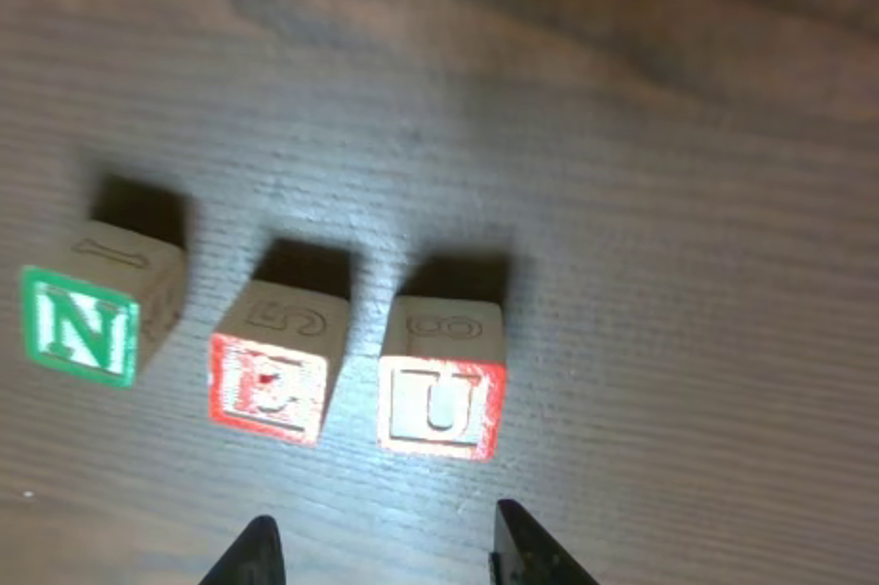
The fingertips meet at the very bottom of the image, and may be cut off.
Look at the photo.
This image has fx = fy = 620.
1. Could you estimate how far the green-faced cube at (102, 296) is from the camera?
around 150 millimetres
2. Could you estimate how far the red-faced cube at (445, 343) is from the camera?
around 150 millimetres
3. State the lateral offset of the green-faced cube at (102, 296) with respect to the gripper tips.
left by 65 millimetres
4. Side of the red-faced cube at (445, 343) with respect to the end effector: left or right?
right
